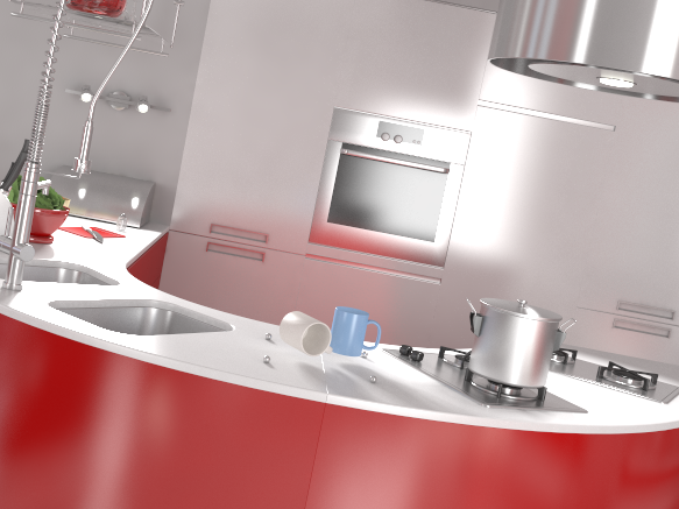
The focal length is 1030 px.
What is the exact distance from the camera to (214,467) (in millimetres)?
2116

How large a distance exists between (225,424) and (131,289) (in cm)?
79

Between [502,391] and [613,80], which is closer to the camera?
[502,391]

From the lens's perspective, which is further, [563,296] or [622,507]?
[563,296]

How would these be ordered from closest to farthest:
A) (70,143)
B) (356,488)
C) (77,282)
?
1. (356,488)
2. (77,282)
3. (70,143)

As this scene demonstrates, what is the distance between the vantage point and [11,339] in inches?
89.2

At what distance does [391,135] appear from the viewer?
14.5ft

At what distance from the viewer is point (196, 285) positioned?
446 cm

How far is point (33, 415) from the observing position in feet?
7.32

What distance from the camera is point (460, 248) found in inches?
177

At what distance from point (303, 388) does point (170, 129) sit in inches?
98.7

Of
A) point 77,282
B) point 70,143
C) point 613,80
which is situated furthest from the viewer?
point 70,143

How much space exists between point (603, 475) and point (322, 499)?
66cm

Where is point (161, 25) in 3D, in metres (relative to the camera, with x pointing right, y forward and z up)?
(-0.76, 4.32, 0.97)

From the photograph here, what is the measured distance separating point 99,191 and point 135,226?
215 millimetres

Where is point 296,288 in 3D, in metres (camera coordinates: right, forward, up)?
(-0.19, 4.49, -0.15)

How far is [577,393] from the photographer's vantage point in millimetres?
2604

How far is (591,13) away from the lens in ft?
7.60

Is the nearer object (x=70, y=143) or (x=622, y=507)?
(x=622, y=507)

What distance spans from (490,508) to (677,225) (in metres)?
2.68

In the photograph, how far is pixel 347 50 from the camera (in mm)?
4376

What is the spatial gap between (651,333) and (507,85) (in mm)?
1255

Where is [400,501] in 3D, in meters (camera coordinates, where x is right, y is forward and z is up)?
(0.12, 2.14, -0.51)
